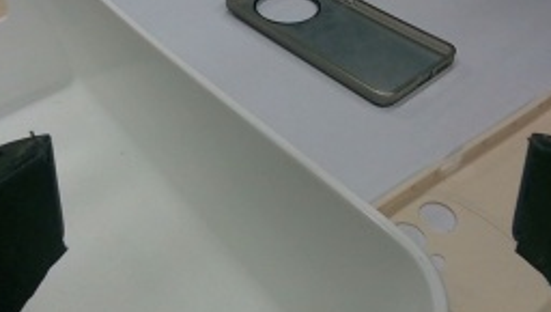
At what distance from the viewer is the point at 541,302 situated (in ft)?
0.682

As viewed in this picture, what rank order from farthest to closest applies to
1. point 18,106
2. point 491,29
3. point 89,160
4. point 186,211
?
point 491,29 > point 18,106 > point 89,160 > point 186,211

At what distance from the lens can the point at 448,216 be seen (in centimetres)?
23.8

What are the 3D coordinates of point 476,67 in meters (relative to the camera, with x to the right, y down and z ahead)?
(0.138, -0.061, 0.325)

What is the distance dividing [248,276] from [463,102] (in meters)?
0.182

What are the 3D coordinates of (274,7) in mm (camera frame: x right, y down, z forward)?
(-1, -123, 379)

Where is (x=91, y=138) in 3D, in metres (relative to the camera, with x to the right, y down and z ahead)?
(-0.107, -0.010, 0.267)

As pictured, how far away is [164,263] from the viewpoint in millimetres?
214

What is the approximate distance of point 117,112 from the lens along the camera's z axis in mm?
251

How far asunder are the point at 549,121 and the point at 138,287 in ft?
0.818

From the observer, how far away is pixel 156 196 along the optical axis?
9.46 inches

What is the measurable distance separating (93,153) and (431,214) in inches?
7.22

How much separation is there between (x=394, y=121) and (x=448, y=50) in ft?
0.278

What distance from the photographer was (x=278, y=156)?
0.449 feet

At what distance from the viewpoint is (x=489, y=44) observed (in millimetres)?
344

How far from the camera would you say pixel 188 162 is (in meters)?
0.199

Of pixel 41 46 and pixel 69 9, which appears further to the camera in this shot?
pixel 41 46

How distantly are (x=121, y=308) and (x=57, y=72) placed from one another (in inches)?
6.49

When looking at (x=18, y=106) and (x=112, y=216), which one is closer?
(x=112, y=216)

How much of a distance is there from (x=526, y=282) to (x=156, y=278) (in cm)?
16.2

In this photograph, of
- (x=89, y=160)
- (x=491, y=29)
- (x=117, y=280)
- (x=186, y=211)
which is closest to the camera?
(x=117, y=280)

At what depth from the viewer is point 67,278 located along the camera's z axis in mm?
207

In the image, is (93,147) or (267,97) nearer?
(93,147)
